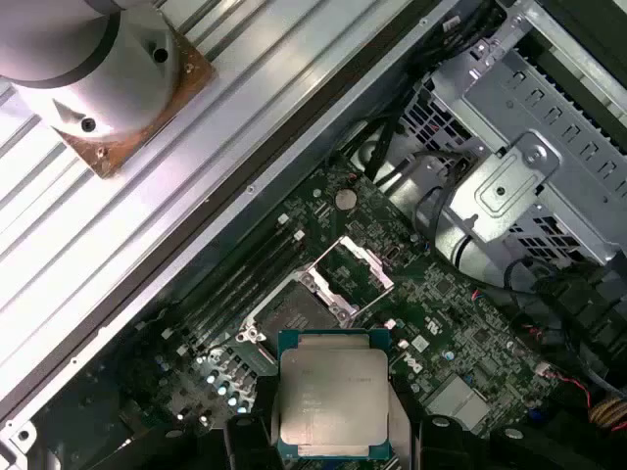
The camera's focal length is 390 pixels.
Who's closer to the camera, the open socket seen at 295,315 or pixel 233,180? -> Pixel 233,180 is closest.
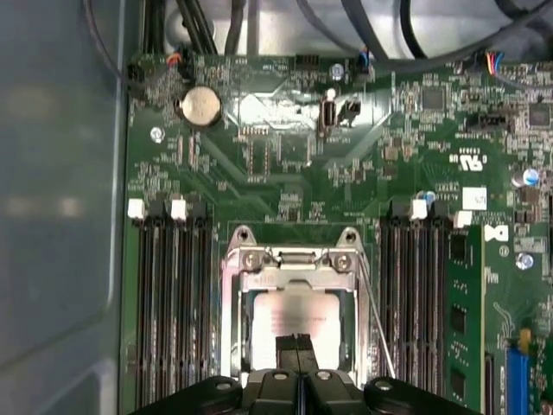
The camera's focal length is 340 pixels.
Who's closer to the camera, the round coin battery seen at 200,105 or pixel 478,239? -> Pixel 478,239 is closest.
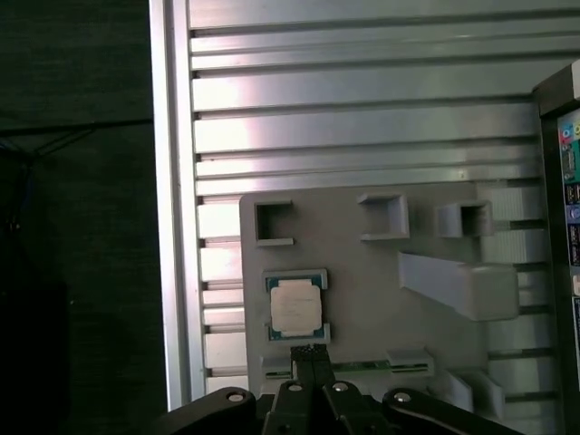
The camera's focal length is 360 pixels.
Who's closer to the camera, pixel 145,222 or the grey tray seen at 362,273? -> The grey tray seen at 362,273 is closest.
